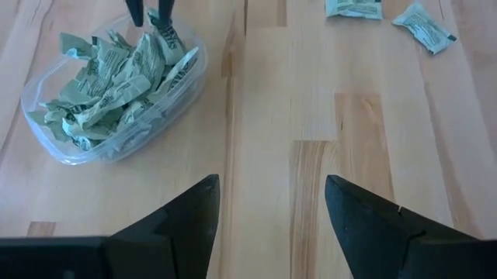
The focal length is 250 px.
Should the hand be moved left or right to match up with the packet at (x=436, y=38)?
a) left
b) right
b
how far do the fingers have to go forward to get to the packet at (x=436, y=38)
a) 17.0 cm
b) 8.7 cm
a
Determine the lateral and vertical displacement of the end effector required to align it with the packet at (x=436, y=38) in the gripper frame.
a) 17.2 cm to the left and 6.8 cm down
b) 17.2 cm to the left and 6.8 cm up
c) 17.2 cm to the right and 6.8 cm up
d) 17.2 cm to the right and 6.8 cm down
c
